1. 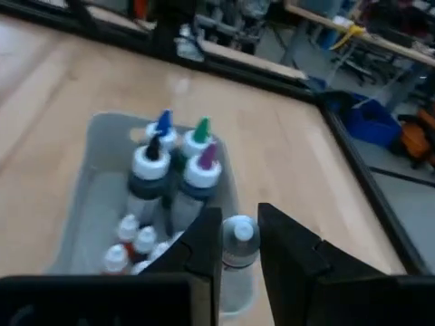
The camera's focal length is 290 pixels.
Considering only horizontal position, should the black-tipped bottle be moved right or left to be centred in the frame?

Right

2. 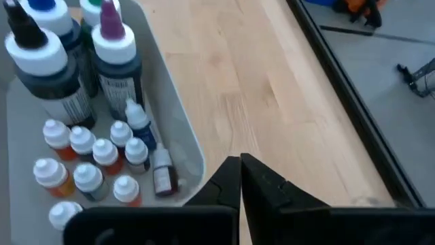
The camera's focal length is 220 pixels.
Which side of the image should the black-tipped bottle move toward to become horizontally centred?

Right

